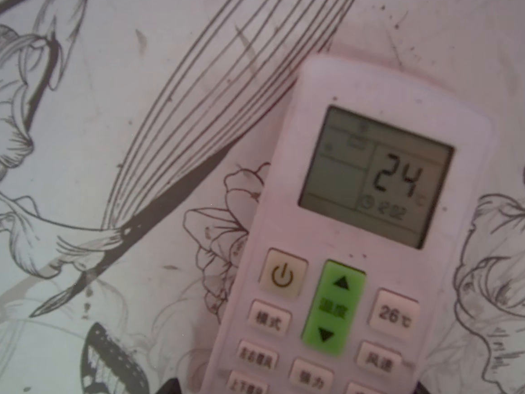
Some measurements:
Working up from the photo's lower edge, would the display be met later than the white remote control? -> yes
Say the display is blown leftward. Does it drift toward the edge or the middle of the image? -> the middle
To look directly at the display, should a person facing the camera head-on turn left or right? -> left
